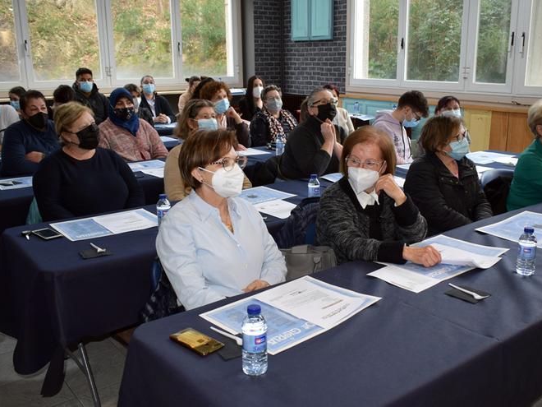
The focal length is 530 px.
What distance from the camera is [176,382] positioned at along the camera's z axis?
1229 millimetres

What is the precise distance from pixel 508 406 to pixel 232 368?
0.79 meters

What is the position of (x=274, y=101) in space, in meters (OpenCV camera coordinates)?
(0.04, -1.05, 5.47)

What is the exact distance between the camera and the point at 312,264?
6.80 feet

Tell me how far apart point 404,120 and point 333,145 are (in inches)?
43.6

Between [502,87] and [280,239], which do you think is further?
[502,87]

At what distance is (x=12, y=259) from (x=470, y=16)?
618 cm

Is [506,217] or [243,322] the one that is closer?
[243,322]

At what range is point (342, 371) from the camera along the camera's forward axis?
1.21 metres

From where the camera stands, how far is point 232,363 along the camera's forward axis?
1.26 metres

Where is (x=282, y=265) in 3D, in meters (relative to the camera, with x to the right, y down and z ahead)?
(0.05, 0.25, 2.11)

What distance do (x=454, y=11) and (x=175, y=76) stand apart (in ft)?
15.0

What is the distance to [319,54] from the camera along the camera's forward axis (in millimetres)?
8941

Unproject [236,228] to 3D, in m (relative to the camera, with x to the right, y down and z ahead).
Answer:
(-0.13, 0.10, 2.03)

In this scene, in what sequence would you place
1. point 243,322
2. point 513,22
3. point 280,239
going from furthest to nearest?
point 513,22 → point 280,239 → point 243,322

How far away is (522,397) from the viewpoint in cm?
148

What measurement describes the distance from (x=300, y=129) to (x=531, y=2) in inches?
154

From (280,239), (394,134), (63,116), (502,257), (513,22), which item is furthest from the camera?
(513,22)

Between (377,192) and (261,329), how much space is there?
112 centimetres

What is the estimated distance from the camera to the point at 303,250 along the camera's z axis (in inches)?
82.7

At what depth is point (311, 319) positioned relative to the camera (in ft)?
4.80

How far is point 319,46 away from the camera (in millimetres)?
8918

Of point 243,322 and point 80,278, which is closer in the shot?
point 243,322
